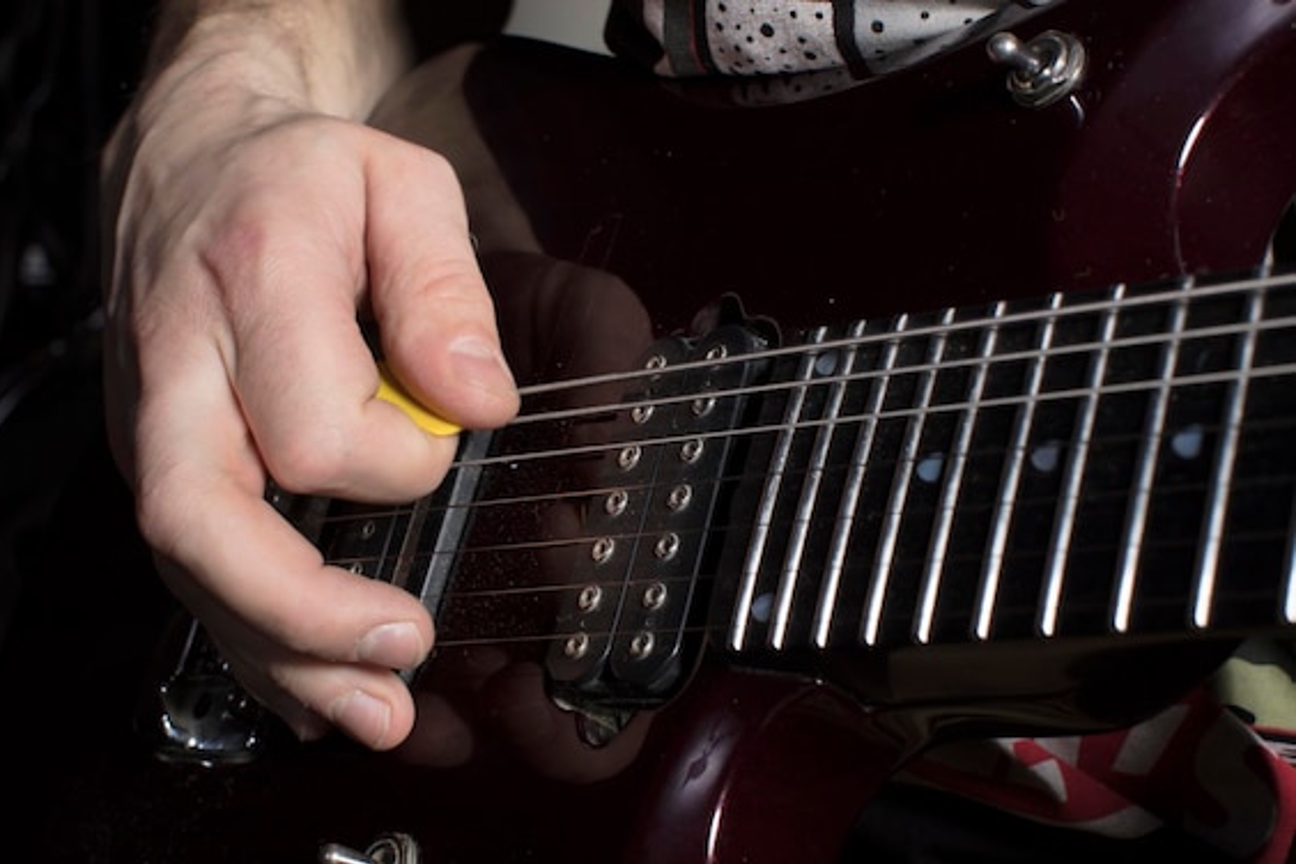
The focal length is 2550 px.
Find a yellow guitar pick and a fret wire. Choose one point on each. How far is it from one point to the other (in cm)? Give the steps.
Yellow guitar pick: pixel (412, 405), depth: about 42.4 cm
Fret wire: pixel (1225, 463), depth: about 34.5 cm
Offset in the image plane: about 11.6 cm
Depth offset = 42.4 - 34.5 = 7.9 cm
Distance = sqrt(offset in the image plane^2 + depth offset^2) = sqrt(11.6^2 + 7.9^2) = 14.0 cm
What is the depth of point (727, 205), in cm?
44.5
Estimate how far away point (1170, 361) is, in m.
0.358
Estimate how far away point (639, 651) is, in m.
0.402
